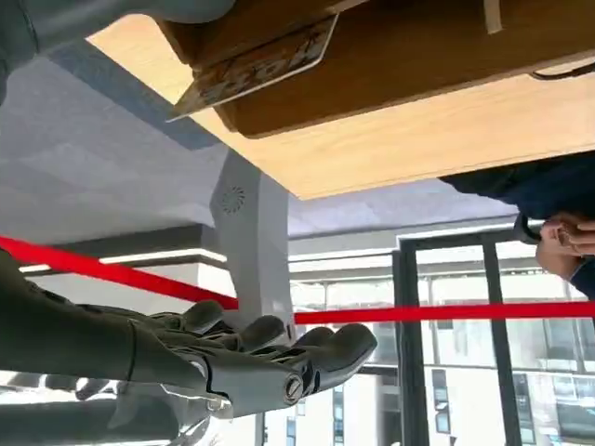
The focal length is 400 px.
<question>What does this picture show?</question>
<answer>It shows a dark robotic hand in a bright room, with a wooden surface at the top, a red stripe running across the view and large windows behind.</answer>
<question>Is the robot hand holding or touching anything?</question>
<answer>Nothing that can be clearly seen.</answer>
<question>Where along the depth axis is the point at (376, 57), counting from the camera?</question>
<answer>14.7 centimetres</answer>
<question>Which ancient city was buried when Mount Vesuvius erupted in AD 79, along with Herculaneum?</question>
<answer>Pompeii was buried by that eruption.</answer>
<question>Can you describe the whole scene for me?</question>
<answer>The view looks upside down, with a light wooden table and a darker wooden object at the top and a grey floor beneath them. A dark grey robotic hand reaches in from the left near a pale, angular post, and a person in dark clothing is partly visible on the right. A red band crosses the scene in front of tall, dark-framed windows with a building outside.</answer>
<question>how far away is the printed card at (253, 65) from the point at (422, 114)</question>
<answer>30.7 centimetres</answer>
